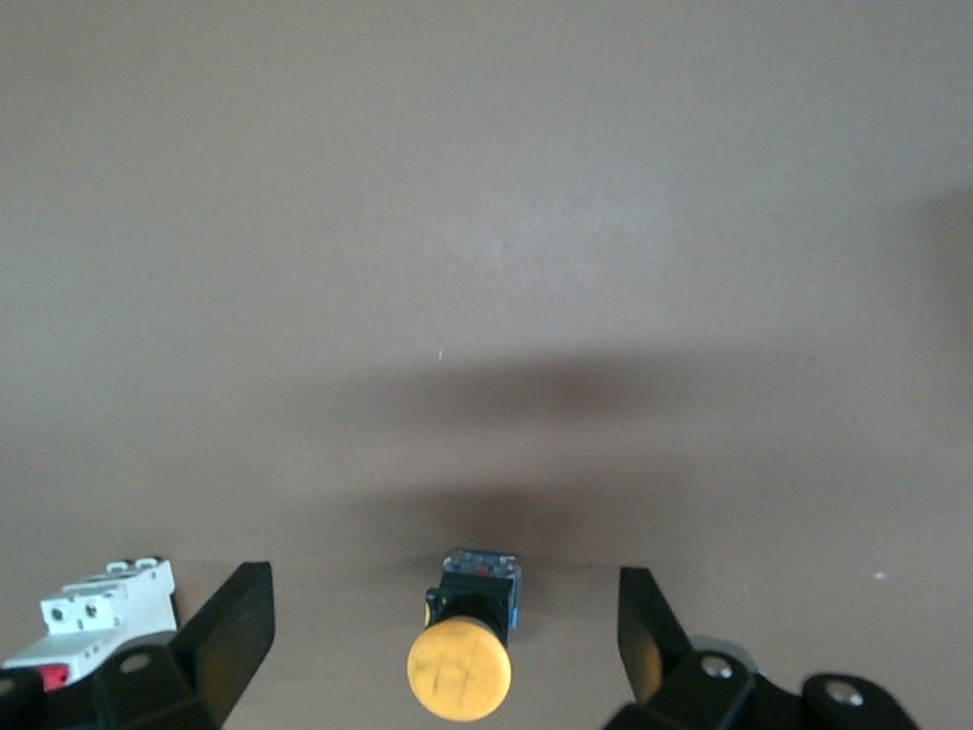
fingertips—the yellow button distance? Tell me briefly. Looks like 7.2 centimetres.
